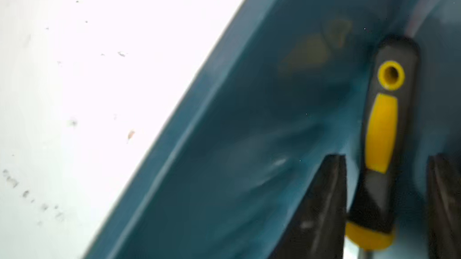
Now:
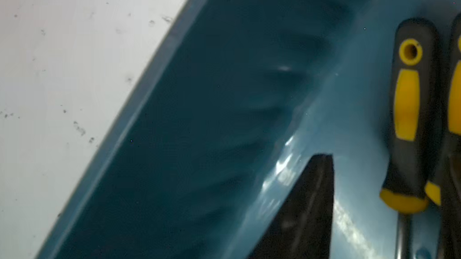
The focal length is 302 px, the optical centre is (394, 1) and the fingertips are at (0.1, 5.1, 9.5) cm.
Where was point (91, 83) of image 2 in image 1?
[26, 125]
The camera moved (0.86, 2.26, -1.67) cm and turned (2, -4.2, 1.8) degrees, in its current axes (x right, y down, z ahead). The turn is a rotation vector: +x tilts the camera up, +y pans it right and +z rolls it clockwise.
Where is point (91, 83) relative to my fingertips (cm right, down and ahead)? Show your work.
In image 1: (26, 125)
Lens distortion: small
With the camera's turn undone = (26, 125) rotated by (-2, 4.2, -1.8) degrees = (76, 137)
Parallax in y = 137 - 83 = 54 px
Pixels from centre = 137 - 1 = 136 px
Depth = (focal length * move down - pixels from centre * move ahead) / parallax = (302 * 2.26 - 136 * (-1.67)) / 54 = (682.52 - (-227.12)) / 54 = 909.64 / 54 = 16.8 cm
Right of the camera ~ -16.9 cm
Down from the camera ~ 4.3 cm
Offset = (right, down, depth) - fingertips = (-16.9, 4.3, 16.8) - (0.1, 5.1, 9.5) = (-17.0, -0.8, 7.3) cm
Between the fingers? no
